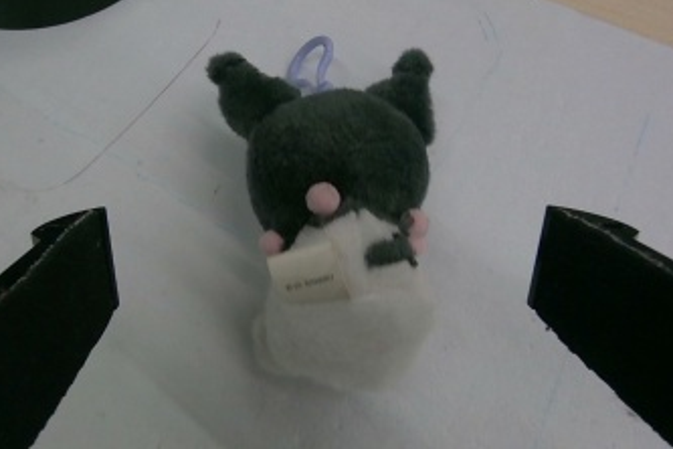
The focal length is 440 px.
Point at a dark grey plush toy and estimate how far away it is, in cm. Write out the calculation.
Location: (338, 140)
Endpoints: (247, 159), (425, 156)
Size in the image = sqrt((425 - 247)^2 + (159 - 156)^2) = 178 px
True size: about 6.0 cm
Distance from the camera = focal length * true size / size in the image = 440 * 6.0 / 178 = 14.8 cm
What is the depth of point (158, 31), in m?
0.23
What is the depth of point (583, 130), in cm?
20.1
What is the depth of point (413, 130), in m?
0.15
